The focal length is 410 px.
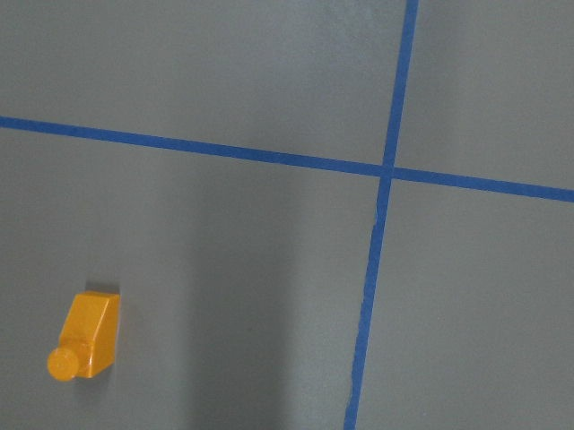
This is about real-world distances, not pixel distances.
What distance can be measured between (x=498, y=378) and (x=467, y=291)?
0.257 feet

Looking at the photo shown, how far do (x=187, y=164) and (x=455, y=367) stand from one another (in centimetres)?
29.3

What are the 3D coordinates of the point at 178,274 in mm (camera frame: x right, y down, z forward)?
(-99, 55, 372)

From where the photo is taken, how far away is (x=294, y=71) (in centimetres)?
36.5

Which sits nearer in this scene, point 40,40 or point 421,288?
point 421,288

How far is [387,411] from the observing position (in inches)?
14.14

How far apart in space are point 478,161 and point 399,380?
0.200 meters

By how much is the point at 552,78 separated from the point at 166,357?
0.414 meters

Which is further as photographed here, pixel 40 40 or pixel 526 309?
pixel 40 40

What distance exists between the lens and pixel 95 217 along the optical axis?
377 millimetres

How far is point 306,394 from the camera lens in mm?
364

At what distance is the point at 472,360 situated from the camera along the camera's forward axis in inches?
13.95

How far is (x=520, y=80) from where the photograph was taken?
1.152ft

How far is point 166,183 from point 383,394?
0.267 metres

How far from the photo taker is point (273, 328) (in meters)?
0.366

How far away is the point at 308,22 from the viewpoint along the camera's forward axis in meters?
0.364

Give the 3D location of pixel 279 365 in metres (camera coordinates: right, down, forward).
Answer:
(-0.008, 0.134, 0.366)

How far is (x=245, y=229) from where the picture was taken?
0.368m

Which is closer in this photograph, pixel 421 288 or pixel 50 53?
pixel 421 288

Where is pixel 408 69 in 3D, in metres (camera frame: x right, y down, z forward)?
(0.104, -0.125, 0.358)
